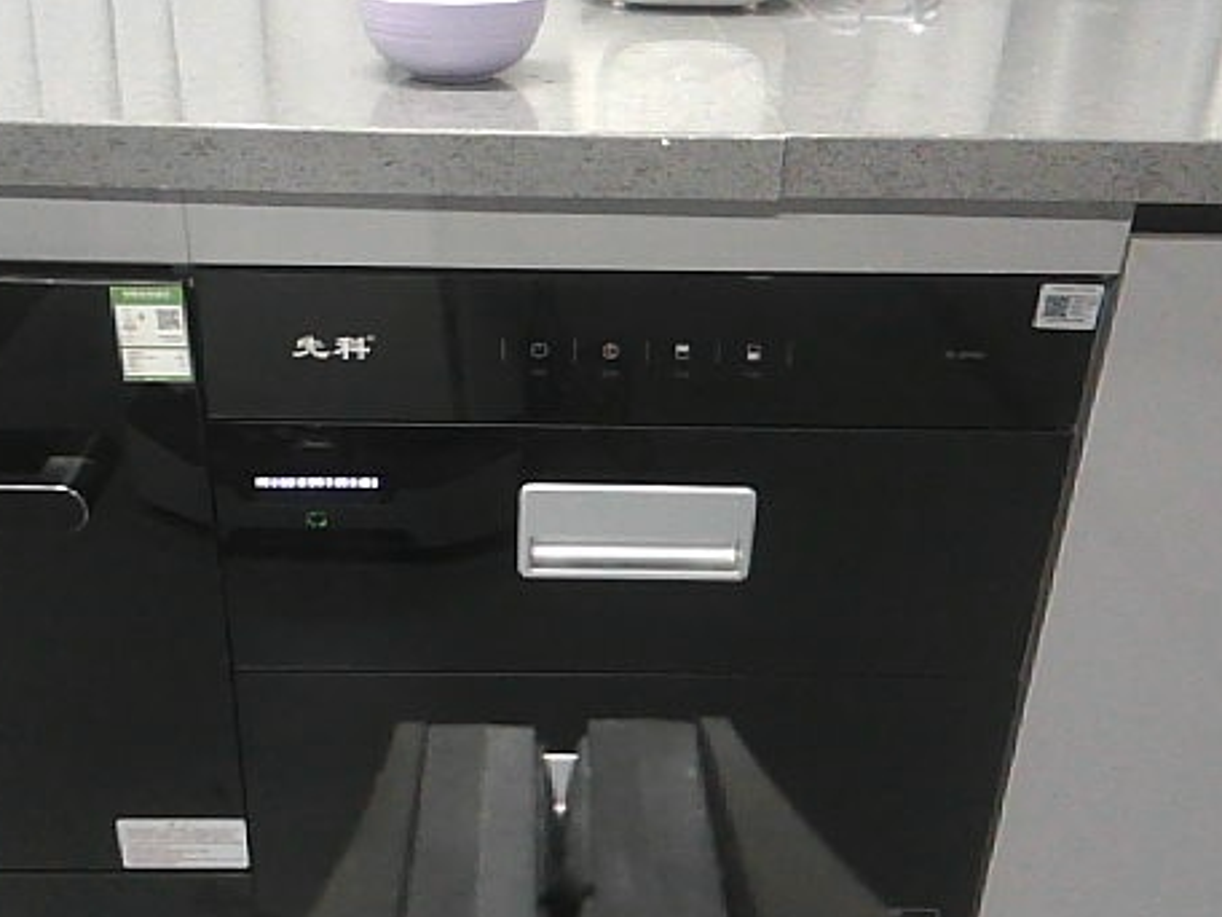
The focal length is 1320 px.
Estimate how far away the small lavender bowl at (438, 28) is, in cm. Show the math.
True size ≈ 11.3 cm
Edges: (365, 28), (537, 28)
Apparent size = 537 − 365 = 172 px
Depth = focal length × true size ÷ apparent size = 1320 × 11.3 ÷ 172 = 86.7 cm
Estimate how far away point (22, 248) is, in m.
0.82
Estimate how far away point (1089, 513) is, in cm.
92.7
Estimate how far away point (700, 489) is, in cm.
91.0
